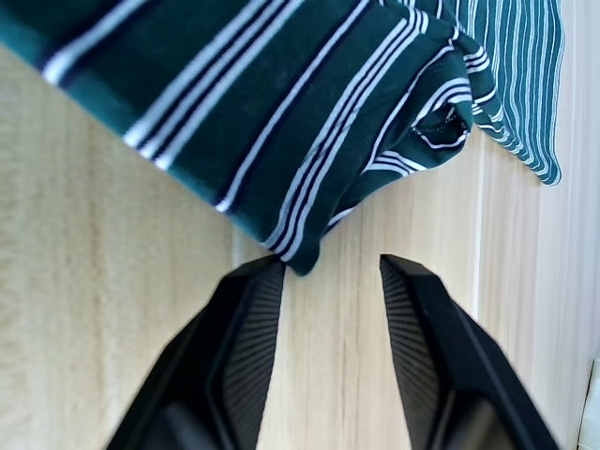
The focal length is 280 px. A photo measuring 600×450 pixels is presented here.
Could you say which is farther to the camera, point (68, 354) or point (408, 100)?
point (408, 100)

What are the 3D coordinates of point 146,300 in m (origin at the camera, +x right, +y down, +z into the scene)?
(-0.048, 0.018, 0.086)

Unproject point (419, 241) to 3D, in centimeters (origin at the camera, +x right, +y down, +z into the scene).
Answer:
(6.5, 0.1, 16.3)

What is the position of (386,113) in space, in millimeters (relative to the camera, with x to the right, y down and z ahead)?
(33, -52, 118)

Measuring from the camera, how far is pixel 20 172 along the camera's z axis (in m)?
0.069

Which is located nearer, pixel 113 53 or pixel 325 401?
pixel 113 53

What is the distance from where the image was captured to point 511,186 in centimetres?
23.5

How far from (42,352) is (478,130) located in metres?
0.246

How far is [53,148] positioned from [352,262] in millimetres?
110

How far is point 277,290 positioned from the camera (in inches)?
3.44

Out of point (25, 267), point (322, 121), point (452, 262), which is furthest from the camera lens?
point (452, 262)

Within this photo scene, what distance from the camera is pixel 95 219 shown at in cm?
7.8

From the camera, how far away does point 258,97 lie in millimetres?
86

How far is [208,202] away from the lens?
88 mm

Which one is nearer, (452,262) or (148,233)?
(148,233)

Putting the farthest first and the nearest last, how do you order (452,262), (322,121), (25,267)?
(452,262), (322,121), (25,267)

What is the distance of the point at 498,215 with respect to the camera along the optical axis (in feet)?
0.733

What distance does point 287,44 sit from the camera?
0.090m

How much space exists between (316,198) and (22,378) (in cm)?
9.7

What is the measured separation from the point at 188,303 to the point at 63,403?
0.132ft

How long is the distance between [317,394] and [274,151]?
10.4 cm

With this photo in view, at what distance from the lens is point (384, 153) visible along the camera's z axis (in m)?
0.124
